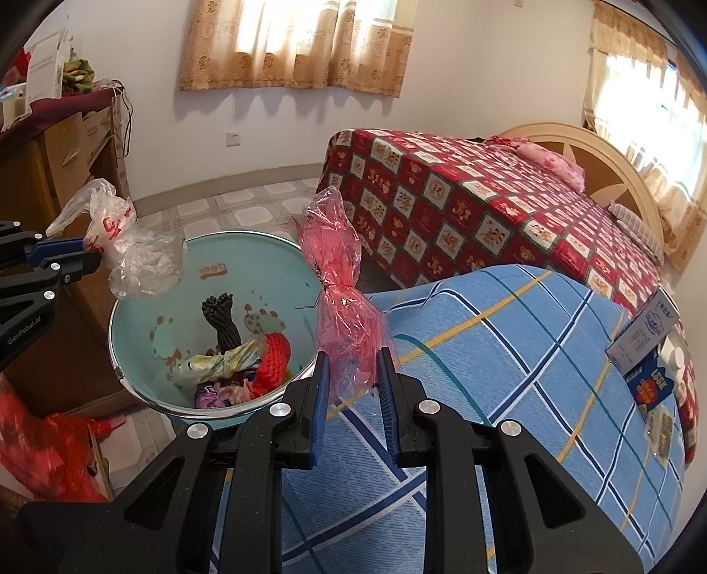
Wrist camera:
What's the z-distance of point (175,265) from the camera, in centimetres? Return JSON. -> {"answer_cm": 15}
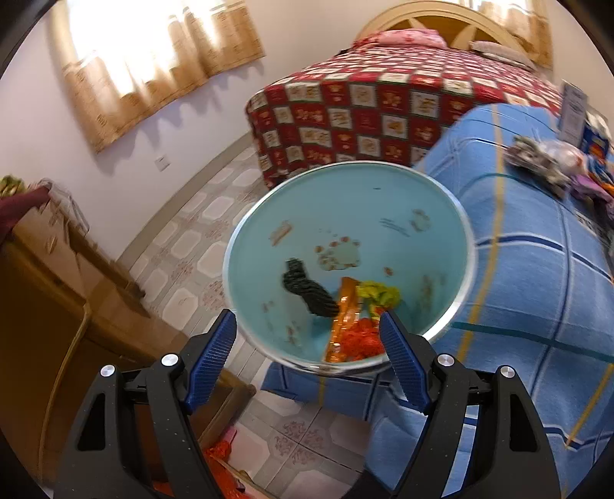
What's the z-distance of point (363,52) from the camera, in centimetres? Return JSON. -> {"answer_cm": 114}
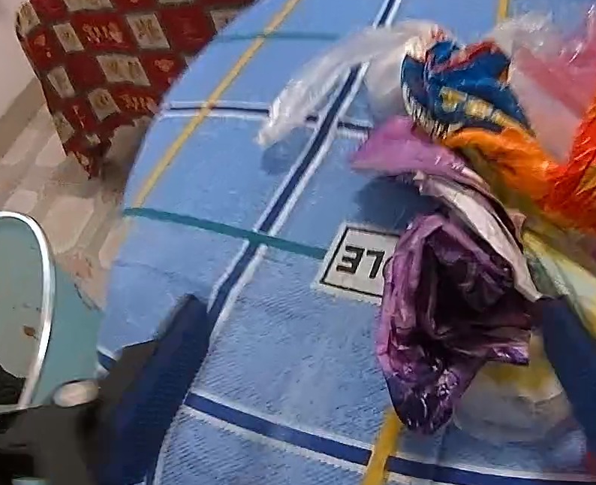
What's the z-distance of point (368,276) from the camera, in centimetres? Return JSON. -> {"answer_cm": 19}
